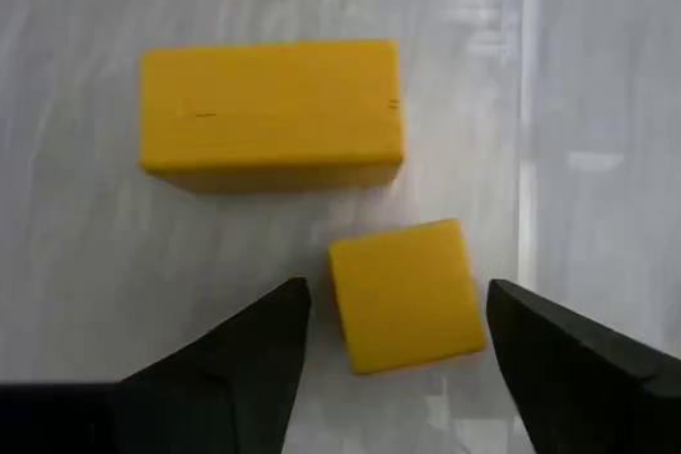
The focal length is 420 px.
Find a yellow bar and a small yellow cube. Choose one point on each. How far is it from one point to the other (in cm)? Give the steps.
Yellow bar: pixel (270, 106), depth ≈ 9.0 cm
Small yellow cube: pixel (405, 294), depth ≈ 8.3 cm
Gap in the image plane ≈ 4.9 cm
Depth gap = 9.0 - 8.3 = 0.7 cm
Straight-line distance = √(gap in the image plane² + depth gap²) = √(4.9² + 0.7²) = 4.9 cm
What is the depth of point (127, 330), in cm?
12.0
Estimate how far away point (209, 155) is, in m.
0.087
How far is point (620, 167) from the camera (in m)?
0.123
